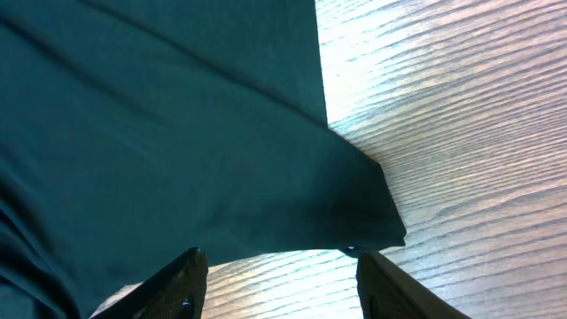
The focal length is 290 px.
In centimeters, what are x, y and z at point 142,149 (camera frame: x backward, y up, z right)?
(-27.4, 0.9, -13.3)

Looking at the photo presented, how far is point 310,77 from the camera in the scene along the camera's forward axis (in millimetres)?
231

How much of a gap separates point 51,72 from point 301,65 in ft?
0.80

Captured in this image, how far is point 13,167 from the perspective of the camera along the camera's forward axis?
31.1 centimetres

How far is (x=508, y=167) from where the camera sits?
8.30 inches

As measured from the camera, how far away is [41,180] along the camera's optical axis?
1.007 ft

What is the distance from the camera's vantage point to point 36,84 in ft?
0.93

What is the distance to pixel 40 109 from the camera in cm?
28.9

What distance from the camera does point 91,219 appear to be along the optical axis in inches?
11.89

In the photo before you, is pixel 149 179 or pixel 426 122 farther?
pixel 149 179

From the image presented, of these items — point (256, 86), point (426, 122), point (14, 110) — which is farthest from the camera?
point (14, 110)

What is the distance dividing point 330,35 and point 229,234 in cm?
19.3

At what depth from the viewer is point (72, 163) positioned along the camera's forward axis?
29.5 centimetres

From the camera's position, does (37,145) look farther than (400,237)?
Yes

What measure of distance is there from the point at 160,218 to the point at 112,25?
0.18 metres

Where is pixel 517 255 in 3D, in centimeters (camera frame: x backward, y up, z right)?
(-22.0, -7.5, 18.3)

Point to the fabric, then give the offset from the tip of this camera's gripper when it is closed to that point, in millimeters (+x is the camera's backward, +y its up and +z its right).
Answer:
[159,133], offset (-172, 58, -112)

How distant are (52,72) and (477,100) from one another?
37.4 cm
